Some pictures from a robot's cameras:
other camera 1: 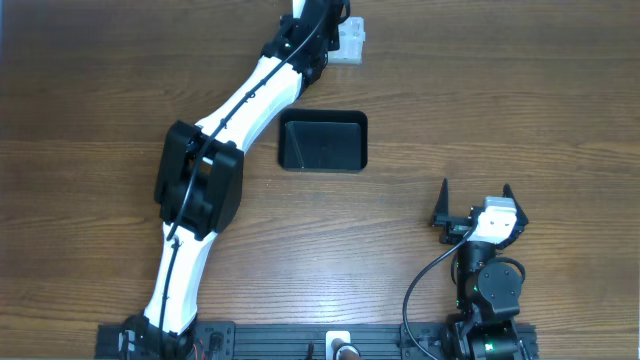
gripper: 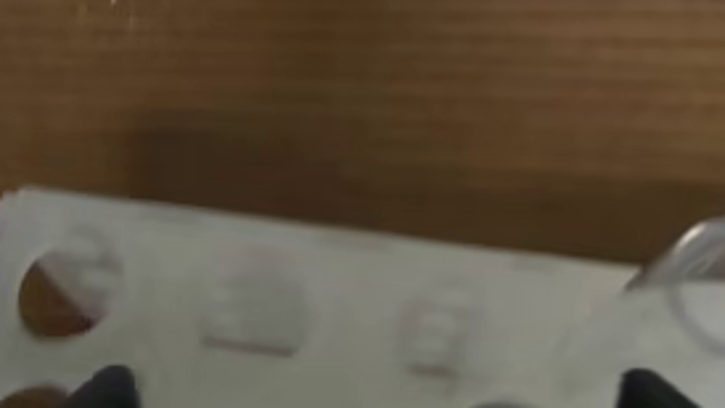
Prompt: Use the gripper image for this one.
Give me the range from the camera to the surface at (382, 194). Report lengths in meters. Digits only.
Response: 0.249

